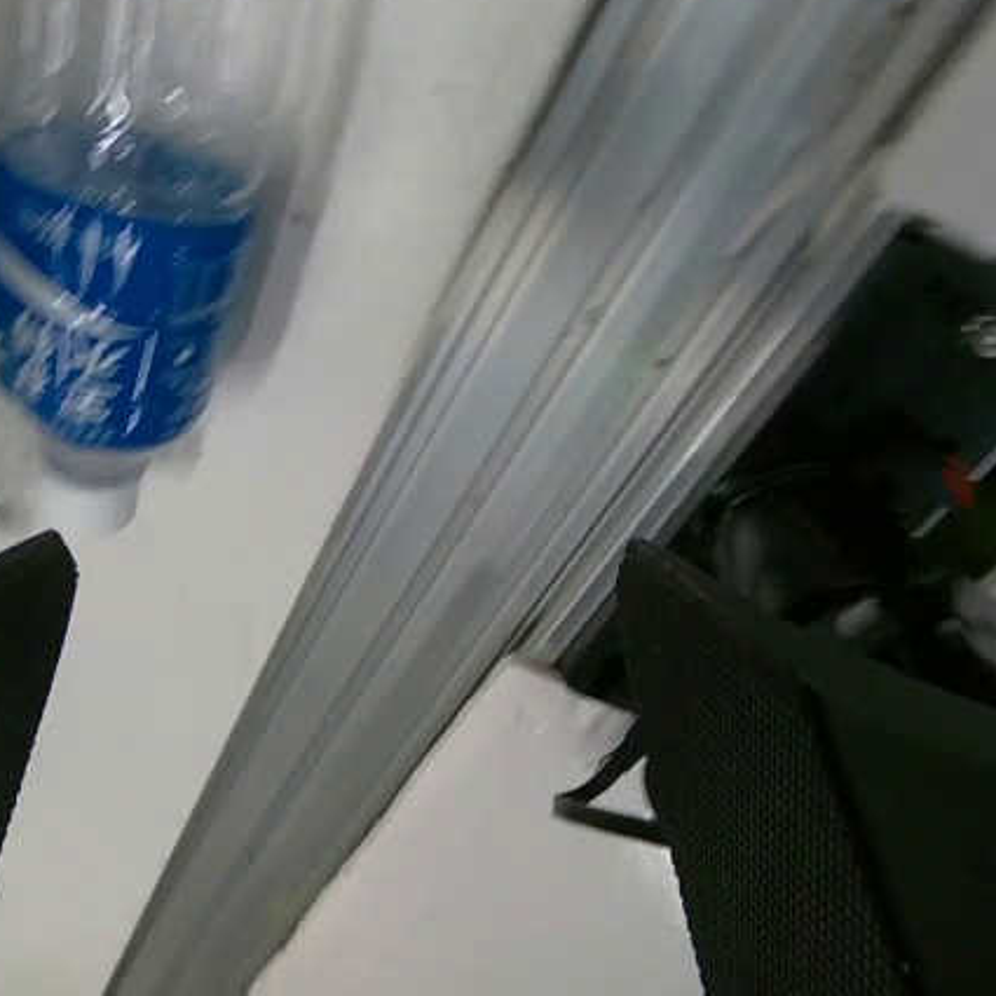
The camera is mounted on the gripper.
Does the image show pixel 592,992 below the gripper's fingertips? Yes.
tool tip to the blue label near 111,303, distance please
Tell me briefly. Measured from the fingertips, the blue label near 111,303 is 10.4cm away.
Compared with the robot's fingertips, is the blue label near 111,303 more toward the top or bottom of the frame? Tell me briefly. The blue label near 111,303 is nearer the top of the frame than the robot's fingertips.
